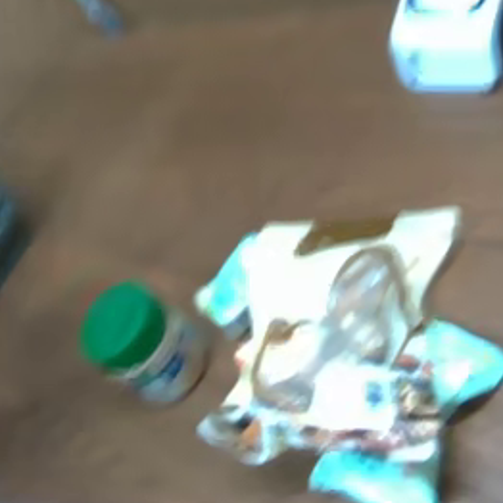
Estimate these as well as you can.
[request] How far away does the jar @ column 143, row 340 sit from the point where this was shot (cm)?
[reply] 45.1 centimetres.
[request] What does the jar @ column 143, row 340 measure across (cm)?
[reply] 6.6 centimetres.
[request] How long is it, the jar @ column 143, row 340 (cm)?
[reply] 10.1 centimetres.
